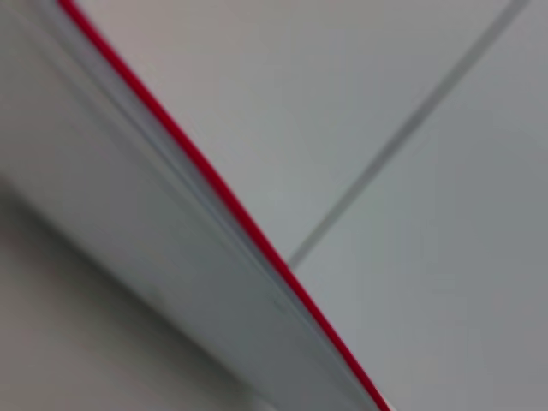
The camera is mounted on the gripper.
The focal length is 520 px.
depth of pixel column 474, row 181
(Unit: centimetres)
34.9
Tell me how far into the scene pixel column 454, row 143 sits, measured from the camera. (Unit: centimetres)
33.9
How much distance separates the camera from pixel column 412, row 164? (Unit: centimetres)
33.3
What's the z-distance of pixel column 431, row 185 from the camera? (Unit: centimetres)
34.1
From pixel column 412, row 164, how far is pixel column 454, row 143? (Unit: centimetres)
3.2
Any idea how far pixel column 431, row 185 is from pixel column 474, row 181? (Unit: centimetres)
3.2
